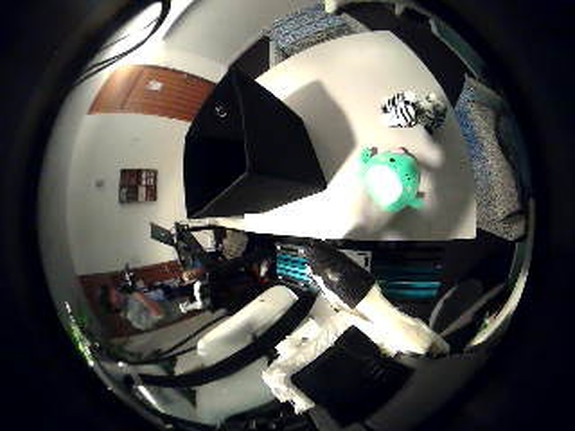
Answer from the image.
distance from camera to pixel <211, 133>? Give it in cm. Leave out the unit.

37.5

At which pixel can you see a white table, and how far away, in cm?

<342, 108>, 32.3cm

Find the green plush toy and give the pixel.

<390, 176>

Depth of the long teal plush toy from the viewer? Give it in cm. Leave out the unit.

no long teal plush toy visible

